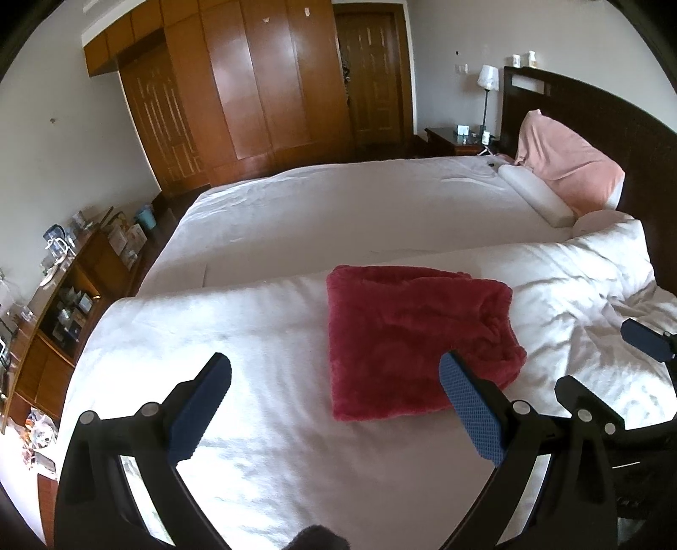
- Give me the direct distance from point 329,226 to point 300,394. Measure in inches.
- I get 27.5 in.
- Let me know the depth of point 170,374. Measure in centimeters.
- Depth: 45.4 cm.
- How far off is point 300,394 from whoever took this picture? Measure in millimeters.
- Depth: 426 mm.
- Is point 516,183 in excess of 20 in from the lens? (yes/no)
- yes
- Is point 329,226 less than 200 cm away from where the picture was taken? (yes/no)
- yes
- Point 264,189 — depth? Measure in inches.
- Maybe 52.8 in.
